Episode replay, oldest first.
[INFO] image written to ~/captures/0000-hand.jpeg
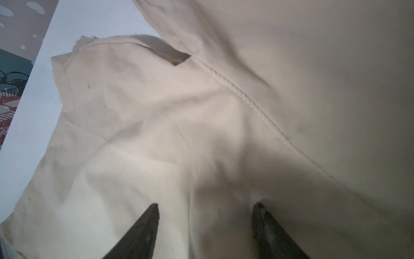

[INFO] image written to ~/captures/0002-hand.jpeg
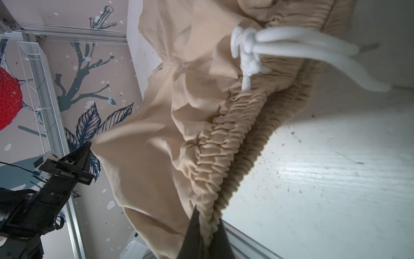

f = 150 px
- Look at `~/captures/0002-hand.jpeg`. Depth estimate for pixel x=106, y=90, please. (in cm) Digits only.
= 71.2
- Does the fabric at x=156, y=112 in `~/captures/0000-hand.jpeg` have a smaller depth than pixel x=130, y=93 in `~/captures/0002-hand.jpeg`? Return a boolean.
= true
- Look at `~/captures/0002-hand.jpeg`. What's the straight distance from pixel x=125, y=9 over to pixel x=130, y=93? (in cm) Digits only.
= 34.5
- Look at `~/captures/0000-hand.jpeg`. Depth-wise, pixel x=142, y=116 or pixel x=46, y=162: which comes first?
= pixel x=142, y=116
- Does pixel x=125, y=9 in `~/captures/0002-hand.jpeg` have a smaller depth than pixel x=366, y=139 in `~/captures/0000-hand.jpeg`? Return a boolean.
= false
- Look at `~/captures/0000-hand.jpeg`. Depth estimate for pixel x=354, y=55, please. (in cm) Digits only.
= 8.7
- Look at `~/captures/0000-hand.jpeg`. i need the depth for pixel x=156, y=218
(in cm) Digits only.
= 9.1
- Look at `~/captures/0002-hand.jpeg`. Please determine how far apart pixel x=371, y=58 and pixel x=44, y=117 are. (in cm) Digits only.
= 87.7
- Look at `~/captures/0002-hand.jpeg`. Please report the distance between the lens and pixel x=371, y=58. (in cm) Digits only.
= 9.7
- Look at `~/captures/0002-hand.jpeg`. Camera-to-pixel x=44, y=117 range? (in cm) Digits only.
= 56.5
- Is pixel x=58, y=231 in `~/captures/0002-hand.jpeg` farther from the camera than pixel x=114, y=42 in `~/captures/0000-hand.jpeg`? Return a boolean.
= true
